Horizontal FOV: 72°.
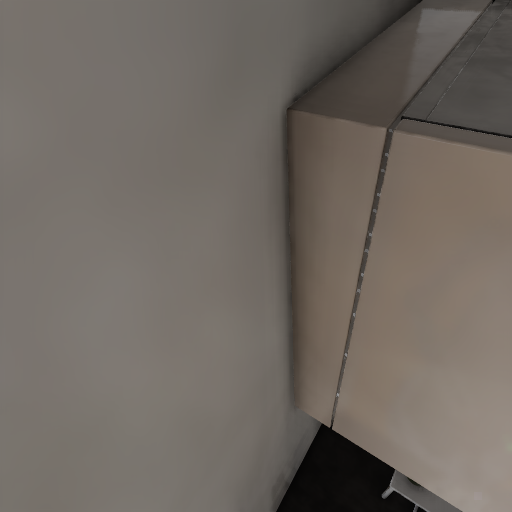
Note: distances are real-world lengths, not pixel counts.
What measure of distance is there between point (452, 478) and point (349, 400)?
176mm

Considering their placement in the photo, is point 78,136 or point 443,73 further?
point 443,73

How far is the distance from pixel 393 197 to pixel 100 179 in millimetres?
201

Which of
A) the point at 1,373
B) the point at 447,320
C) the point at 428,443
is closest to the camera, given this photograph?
the point at 1,373

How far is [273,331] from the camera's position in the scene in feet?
1.402

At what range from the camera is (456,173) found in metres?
0.222

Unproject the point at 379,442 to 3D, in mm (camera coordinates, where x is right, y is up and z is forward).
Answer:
(203, -306, 572)

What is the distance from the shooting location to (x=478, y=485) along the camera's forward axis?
0.473m

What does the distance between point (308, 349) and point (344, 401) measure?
122mm

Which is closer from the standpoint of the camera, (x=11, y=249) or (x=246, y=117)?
(x=11, y=249)

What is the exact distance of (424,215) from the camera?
0.254 m

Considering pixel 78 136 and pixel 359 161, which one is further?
pixel 359 161

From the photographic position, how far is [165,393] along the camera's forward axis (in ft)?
0.882

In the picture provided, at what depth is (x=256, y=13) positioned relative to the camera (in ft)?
0.657

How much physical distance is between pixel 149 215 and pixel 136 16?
0.292ft

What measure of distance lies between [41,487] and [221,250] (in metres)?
0.176

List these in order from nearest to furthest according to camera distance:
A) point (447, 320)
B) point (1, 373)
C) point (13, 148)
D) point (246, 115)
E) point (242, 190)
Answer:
point (13, 148), point (1, 373), point (246, 115), point (242, 190), point (447, 320)

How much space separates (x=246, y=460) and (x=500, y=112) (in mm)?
548

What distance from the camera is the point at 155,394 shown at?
0.845 ft

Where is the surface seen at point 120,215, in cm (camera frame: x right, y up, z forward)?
(-6.7, 2.0, 17.2)

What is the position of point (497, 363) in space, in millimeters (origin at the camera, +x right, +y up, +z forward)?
(213, -95, 308)

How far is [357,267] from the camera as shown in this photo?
1.087ft

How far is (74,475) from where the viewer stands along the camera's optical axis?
214 mm
